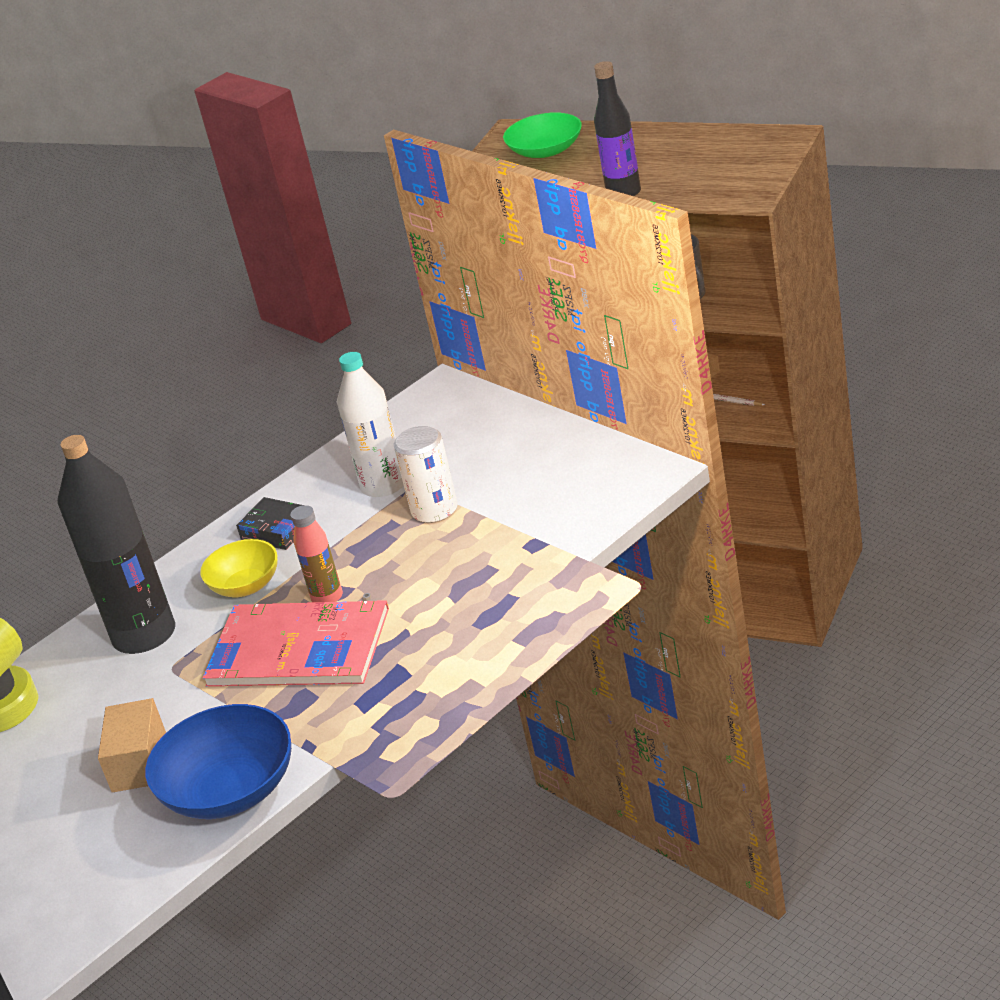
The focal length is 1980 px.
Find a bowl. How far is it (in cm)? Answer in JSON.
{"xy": [219, 761], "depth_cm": 239.0}
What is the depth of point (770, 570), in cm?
394.5
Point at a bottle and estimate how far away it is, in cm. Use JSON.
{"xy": [368, 429], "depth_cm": 272.1}
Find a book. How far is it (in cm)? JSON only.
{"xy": [297, 644], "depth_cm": 252.9}
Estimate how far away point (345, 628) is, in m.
2.54
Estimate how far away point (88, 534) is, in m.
2.48
